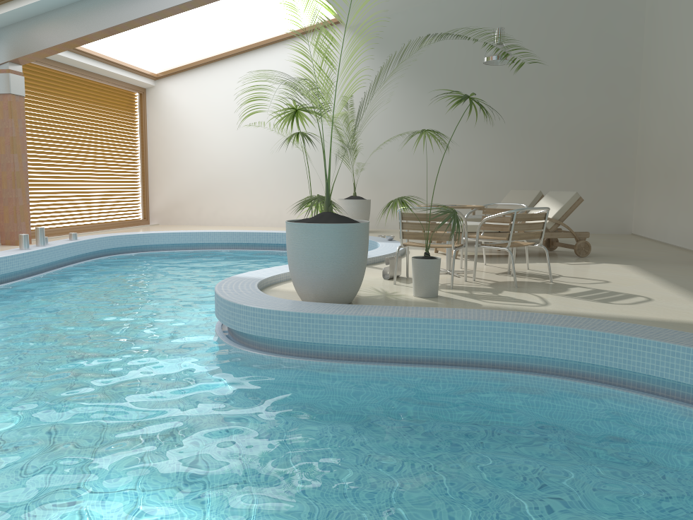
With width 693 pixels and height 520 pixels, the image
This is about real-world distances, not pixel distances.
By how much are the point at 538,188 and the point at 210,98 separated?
7.16 meters

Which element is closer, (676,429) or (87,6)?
(676,429)

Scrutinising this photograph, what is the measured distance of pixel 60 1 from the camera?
333 inches

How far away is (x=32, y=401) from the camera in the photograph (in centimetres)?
341

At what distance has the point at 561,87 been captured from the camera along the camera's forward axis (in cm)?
1225

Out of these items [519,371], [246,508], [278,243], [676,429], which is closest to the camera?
[246,508]

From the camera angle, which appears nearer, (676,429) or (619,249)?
(676,429)

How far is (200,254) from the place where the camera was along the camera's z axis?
10.5m

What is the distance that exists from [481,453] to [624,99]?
1111cm

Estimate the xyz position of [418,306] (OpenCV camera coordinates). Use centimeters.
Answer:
(56, 36, 486)

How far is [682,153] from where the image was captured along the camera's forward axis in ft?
31.6

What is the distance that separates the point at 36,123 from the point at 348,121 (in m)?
5.65

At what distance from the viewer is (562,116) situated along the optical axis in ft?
40.4

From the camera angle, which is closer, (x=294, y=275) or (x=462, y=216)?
(x=294, y=275)

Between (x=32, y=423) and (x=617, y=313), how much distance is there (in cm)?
391

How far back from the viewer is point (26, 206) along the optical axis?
9342mm

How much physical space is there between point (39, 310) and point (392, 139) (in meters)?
7.50

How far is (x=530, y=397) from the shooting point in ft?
11.7

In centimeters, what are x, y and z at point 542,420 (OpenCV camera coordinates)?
(100, 82, 322)

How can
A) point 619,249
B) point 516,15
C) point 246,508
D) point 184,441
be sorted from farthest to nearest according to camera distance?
point 516,15 → point 619,249 → point 184,441 → point 246,508

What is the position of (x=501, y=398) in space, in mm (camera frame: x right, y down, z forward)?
(873, 780, 3532)

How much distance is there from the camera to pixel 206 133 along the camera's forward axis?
44.8ft

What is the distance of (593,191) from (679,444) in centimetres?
1024
